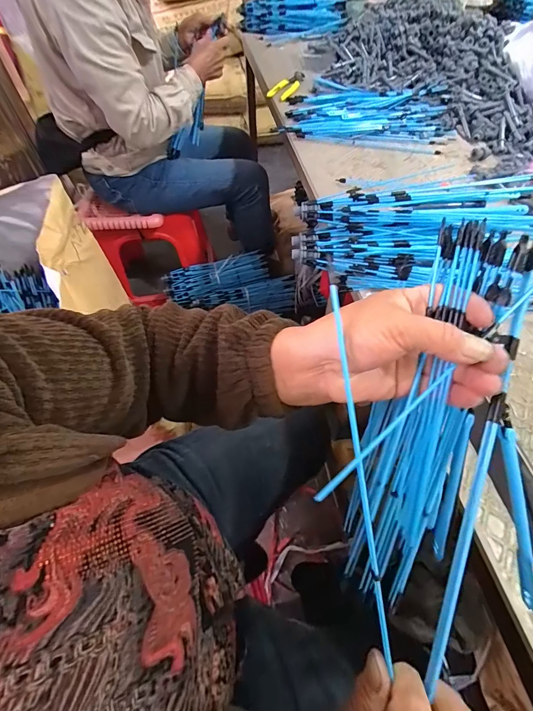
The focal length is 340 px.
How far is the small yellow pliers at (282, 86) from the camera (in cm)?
87.1
